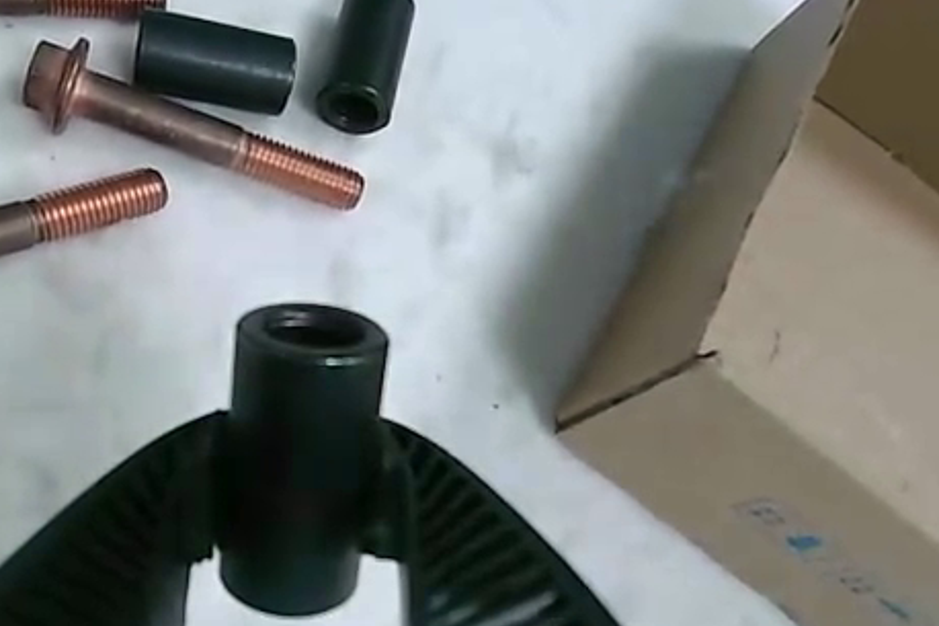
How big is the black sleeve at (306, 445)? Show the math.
Physical span ~ 4.2 cm
Edges: (306, 304), (306, 616)
Span in the image = 616 - 304 = 312 px
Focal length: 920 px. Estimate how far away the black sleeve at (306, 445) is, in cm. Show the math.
Distance = focal length * physical span / span in the image = 920 * 4.2 / 312 = 12.4 cm
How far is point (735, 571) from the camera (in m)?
0.200
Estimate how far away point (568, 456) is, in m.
0.201
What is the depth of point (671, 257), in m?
0.206
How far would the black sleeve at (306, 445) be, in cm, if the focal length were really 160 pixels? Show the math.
Distance = focal length * physical span / span in the image = 160 * 4.2 / 312 = 2.2 cm
